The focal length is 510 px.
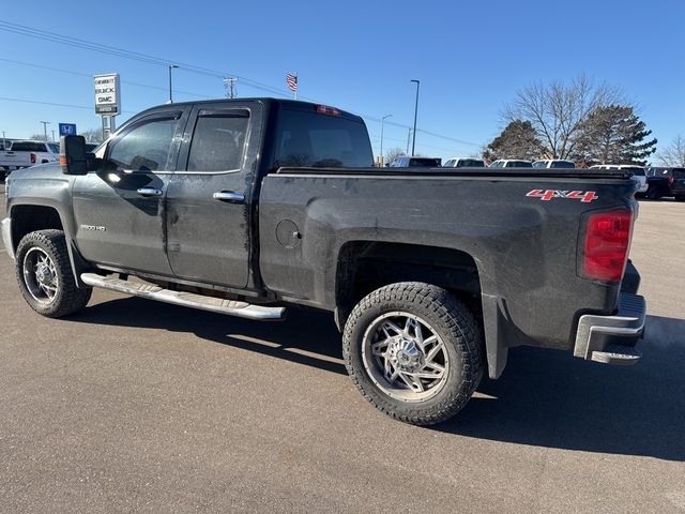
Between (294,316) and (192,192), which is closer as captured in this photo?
(192,192)

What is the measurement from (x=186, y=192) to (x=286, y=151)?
0.86 meters

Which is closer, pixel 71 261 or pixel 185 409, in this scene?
pixel 185 409

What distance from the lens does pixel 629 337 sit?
2.76m

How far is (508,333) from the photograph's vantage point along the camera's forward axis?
299 centimetres

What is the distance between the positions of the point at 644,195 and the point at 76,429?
33.8 metres

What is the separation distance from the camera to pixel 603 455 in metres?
2.98

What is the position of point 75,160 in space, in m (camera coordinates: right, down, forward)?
(-2.29, -0.83, 4.34)

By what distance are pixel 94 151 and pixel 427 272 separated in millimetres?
3329

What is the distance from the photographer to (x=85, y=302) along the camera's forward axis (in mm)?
5152

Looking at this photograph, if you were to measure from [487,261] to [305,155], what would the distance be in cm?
195

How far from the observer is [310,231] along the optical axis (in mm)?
3473

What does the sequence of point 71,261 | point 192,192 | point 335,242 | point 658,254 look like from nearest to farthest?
point 335,242 < point 192,192 < point 71,261 < point 658,254

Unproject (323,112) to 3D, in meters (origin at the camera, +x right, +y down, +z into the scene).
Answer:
(-0.17, -1.29, 4.55)

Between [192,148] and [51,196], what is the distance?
181cm

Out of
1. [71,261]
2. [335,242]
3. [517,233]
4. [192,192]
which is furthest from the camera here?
[71,261]

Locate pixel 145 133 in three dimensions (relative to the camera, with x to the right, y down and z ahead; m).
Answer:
(-1.75, -1.09, 4.48)

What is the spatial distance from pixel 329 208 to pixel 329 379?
1.38 metres

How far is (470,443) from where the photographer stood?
3.09 metres

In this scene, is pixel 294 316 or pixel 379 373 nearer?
pixel 379 373

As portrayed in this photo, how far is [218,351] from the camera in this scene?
438 cm

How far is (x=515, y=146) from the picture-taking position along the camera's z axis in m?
48.3

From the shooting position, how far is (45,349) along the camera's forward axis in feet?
14.1
